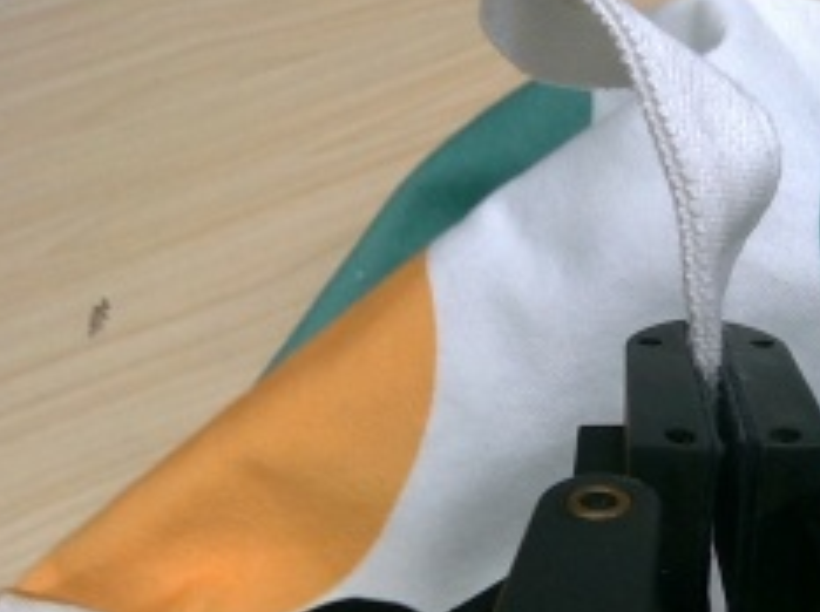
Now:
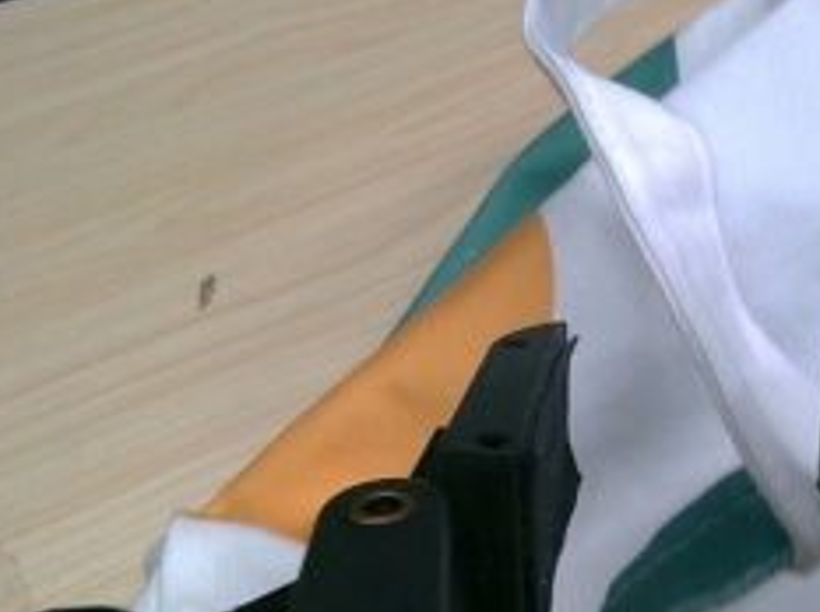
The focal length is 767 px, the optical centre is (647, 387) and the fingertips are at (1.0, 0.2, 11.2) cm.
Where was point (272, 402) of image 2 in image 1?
[157, 437]
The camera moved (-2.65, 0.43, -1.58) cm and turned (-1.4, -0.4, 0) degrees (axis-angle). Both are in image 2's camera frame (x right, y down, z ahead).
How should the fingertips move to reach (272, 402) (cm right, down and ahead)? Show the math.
In image 1: (157, 437)
Lens distortion: small
Without the rotation = (157, 437) rotated by (1.4, 0.4, 0) degrees = (165, 418)
Disparity in x = 165 - 272 = -107 px
Pixels from centre = 165 - 647 = -482 px
Depth = (focal length * move right - pixels from centre * move ahead) / disparity = (767 * (-2.65) - (-482) * (-1.58)) / (-107) = (-2032.55 - 761.56) / (-107) = -2794.11 / (-107) = 26.1 cm
Right of the camera = (x - centre x) * depth / focal length = (272 - 647) * 26.1 / 767 = -12.8 cm
Down from the camera = (y - centre y) * depth / focal length = (402 - 387) * 26.1 / 767 = 0.5 cm
Offset = (right, down, depth) - fingertips = (-12.8, 0.5, 26.1) - (1.0, 0.2, 11.2) = (-13.8, 0.3, 14.9) cm
Between the fingers? no
